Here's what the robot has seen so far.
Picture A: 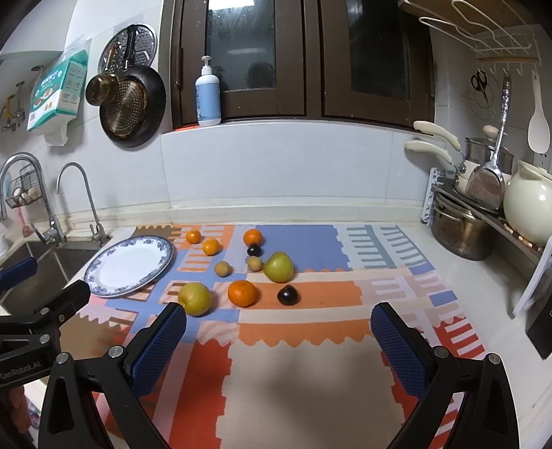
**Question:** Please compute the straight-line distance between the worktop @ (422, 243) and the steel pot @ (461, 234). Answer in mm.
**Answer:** It comes to 103 mm.

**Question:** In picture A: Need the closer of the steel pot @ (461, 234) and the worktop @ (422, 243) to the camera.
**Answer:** The steel pot is closer.

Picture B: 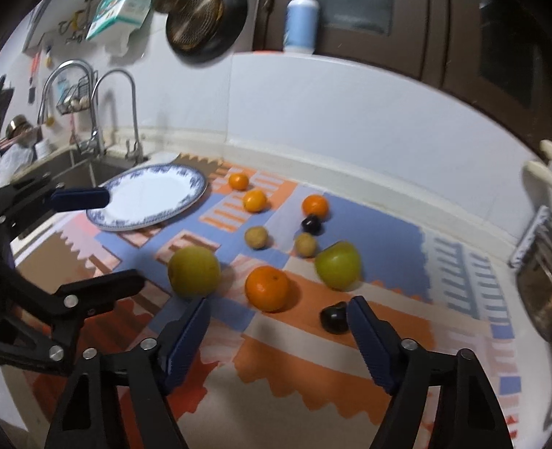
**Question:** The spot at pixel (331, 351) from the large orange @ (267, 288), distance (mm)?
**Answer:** Roughly 77 mm in a straight line.

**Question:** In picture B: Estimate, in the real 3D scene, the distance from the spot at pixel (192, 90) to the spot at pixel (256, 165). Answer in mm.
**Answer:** roughly 248 mm

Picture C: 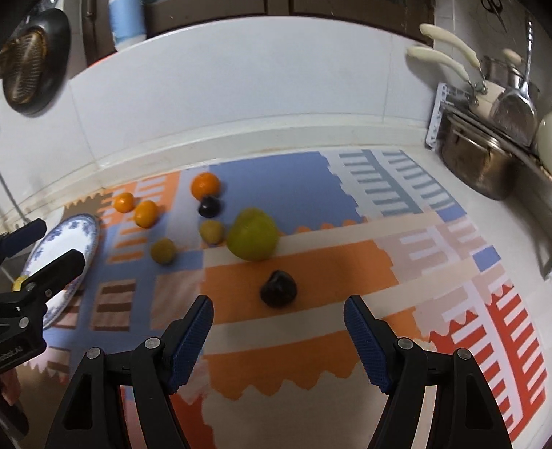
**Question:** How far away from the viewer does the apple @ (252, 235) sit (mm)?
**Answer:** About 187 mm from the camera.

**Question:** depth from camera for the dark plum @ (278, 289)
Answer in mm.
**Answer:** About 167 mm from the camera.

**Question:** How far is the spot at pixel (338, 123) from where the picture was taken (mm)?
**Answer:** I'd estimate 370 mm.

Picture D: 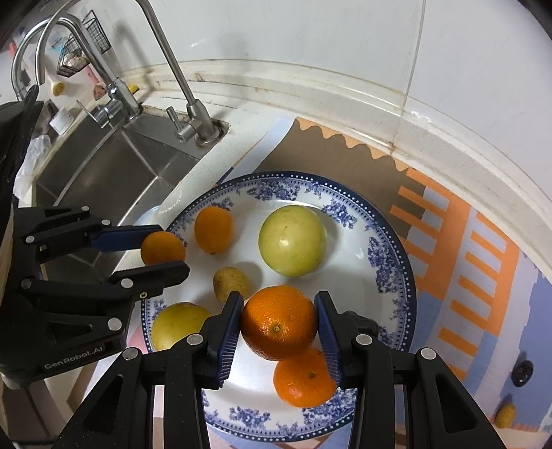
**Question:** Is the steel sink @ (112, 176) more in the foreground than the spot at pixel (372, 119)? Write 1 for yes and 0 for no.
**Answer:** 0

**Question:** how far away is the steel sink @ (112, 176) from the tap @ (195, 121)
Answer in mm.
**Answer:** 309 mm or so.

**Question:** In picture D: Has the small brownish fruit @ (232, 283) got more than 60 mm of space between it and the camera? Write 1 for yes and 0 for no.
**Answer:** 1

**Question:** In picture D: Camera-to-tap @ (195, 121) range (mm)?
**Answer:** Roughly 244 mm from the viewpoint.

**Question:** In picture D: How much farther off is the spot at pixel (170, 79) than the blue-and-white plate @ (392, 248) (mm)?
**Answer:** Looks like 186 mm.

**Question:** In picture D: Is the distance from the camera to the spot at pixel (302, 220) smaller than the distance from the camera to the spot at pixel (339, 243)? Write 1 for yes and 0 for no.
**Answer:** 1

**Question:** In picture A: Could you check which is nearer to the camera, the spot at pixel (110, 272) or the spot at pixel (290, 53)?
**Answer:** That's the spot at pixel (110, 272).

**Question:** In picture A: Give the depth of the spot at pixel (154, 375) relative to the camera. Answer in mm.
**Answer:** Roughly 64 mm.

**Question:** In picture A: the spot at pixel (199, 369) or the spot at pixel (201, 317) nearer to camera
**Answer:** The spot at pixel (199, 369), it seems.

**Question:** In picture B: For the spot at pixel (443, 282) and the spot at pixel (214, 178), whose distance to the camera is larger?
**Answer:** The spot at pixel (214, 178) is the more distant one.

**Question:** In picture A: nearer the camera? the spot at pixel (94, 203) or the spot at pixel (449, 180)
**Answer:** It looks like the spot at pixel (449, 180) is nearer.

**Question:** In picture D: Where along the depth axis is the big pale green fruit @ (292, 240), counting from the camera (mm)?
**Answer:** Approximately 136 mm.

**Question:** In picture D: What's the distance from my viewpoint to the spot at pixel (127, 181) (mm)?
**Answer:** That's 447 mm.

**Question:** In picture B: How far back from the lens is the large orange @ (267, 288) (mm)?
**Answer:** It's 178 mm away.

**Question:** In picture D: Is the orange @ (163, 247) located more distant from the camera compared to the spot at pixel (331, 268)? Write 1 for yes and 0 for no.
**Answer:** 0

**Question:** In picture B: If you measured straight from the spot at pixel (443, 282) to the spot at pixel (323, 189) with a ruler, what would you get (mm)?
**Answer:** The distance is about 263 mm.

